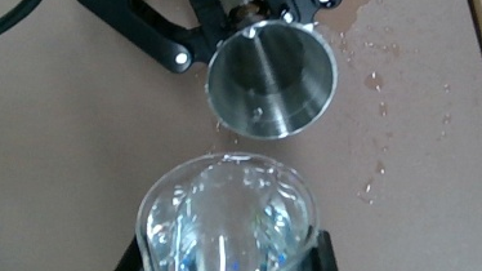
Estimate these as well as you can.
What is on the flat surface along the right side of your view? Scattered drops of liquid are on the surface there.
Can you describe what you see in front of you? A clear, see-through cup is at the bottom of my view, with black gripper parts at its sides. Above it is a shiny metal cup by a black jointed mechanism. The surface behind them is brownish-grey and has wet spots on it.
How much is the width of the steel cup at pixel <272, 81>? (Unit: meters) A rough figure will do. 0.04
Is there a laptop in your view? No, I don't see a laptop.
